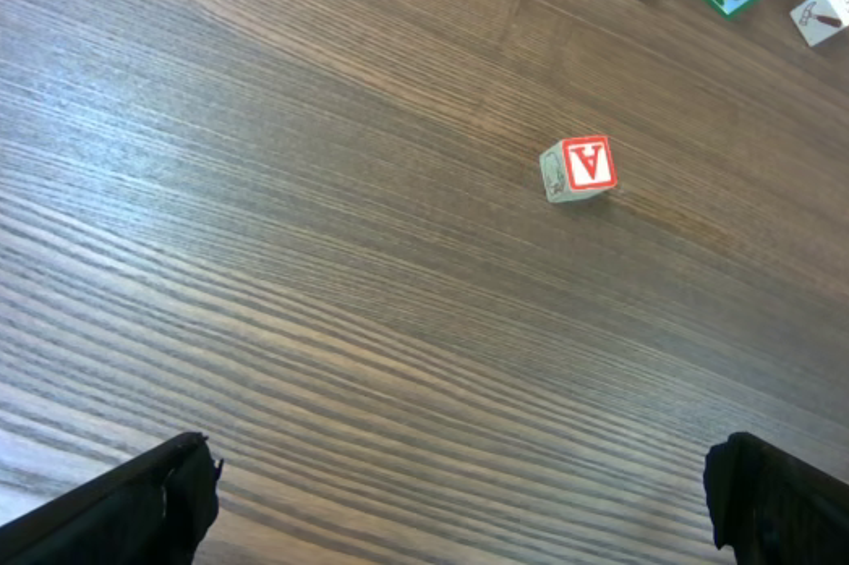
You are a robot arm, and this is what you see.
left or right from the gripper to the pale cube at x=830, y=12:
right
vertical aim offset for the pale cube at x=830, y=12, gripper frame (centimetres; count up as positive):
7.7
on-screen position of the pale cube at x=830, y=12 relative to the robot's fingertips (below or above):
above
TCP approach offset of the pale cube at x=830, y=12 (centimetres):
33.0
